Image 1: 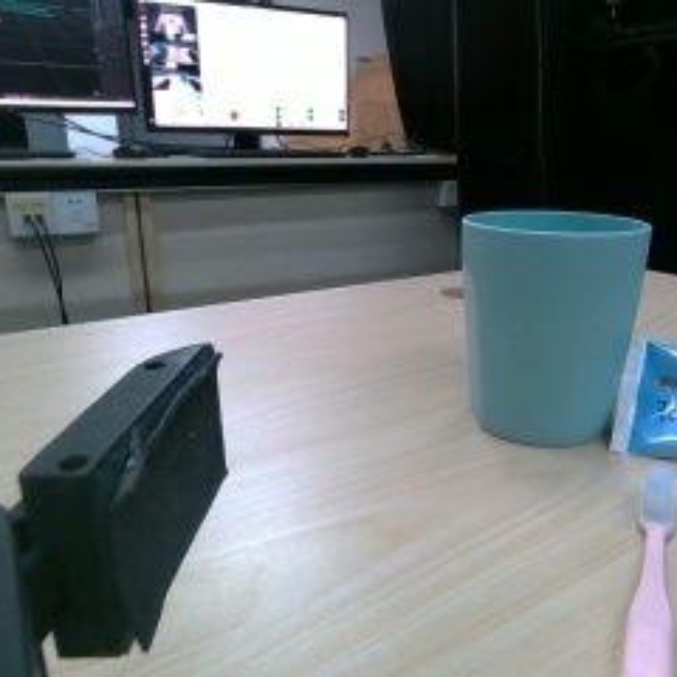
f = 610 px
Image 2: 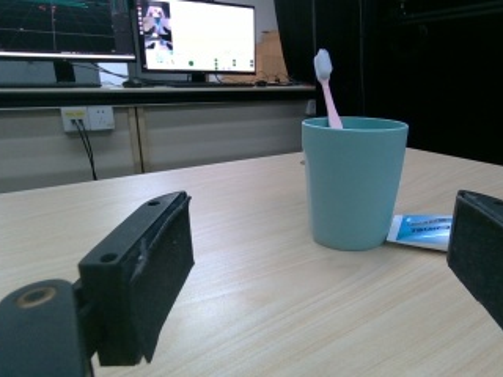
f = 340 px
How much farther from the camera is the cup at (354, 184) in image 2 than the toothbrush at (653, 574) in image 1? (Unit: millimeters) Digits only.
60

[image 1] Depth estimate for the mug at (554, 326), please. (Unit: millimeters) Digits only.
260

